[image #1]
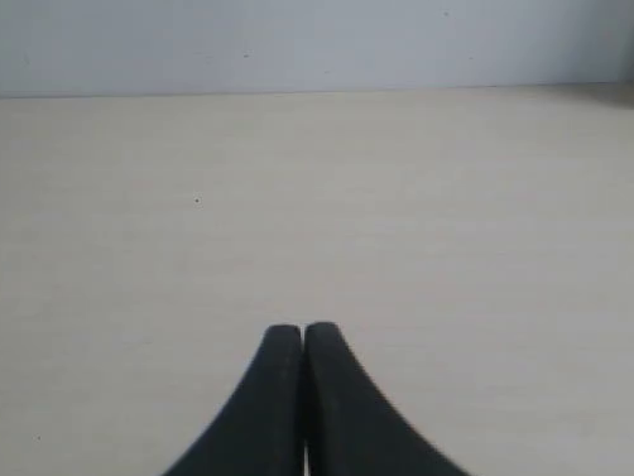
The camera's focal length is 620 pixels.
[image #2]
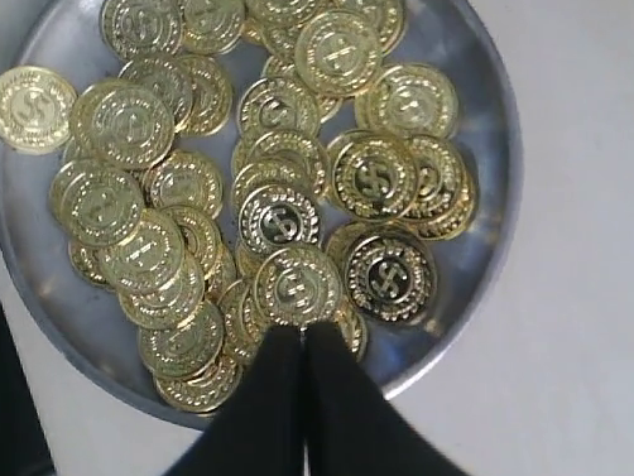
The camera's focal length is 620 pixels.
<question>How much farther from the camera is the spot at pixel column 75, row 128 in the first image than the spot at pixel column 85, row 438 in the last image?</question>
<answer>13.5 inches</answer>
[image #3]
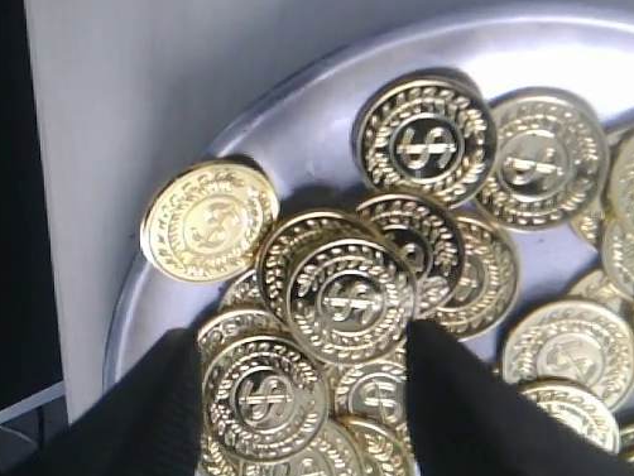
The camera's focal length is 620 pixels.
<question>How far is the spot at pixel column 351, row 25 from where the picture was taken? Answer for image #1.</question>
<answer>24.6 inches</answer>
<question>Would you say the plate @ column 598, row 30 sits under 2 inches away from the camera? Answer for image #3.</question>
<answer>no</answer>
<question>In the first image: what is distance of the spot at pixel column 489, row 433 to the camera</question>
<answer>12.7 inches</answer>
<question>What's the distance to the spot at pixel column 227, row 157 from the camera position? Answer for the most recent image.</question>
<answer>5.6 inches</answer>
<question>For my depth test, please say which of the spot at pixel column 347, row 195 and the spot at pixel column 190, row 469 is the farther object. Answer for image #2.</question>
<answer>the spot at pixel column 347, row 195</answer>
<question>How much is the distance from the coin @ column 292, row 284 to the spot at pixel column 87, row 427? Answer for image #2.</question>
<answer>3.9 inches</answer>
